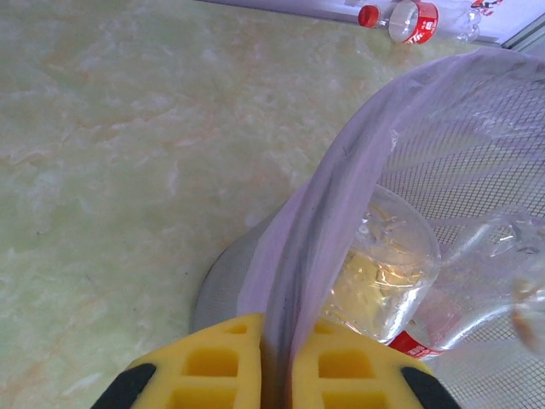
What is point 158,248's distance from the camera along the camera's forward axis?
33.9cm

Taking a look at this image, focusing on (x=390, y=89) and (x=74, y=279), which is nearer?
(x=390, y=89)

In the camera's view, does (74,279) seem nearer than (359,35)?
Yes

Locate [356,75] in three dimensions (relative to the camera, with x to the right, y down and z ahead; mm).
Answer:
(129, -198, 512)

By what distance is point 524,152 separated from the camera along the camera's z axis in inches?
6.30

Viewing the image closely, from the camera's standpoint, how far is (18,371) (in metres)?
0.273

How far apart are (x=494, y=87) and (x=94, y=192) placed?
33.4 centimetres

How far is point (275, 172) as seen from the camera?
413mm

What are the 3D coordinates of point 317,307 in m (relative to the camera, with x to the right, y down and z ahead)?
(0.010, 0.023, 0.074)

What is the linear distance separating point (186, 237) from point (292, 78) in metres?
0.265

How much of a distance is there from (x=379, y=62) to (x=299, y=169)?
10.18 inches

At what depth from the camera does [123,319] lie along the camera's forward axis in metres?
0.310

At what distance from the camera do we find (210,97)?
409 mm

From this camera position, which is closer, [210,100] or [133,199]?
[133,199]

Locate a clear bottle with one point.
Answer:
(387,268)

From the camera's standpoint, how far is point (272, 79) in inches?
17.75

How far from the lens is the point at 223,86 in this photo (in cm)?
42.0

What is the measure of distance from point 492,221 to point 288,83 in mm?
341

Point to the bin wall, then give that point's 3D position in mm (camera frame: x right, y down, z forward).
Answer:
[341,200], at (17, -1, 82)
